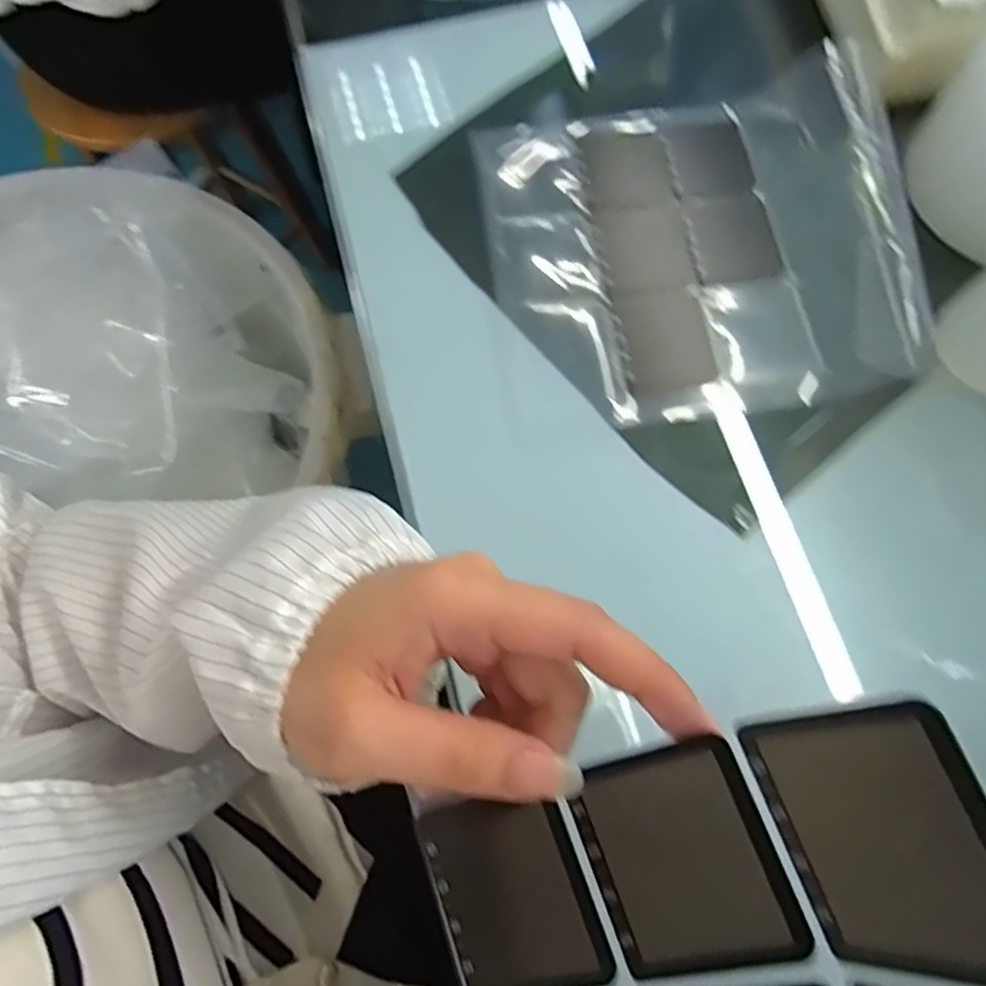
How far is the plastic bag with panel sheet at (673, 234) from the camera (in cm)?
35.8
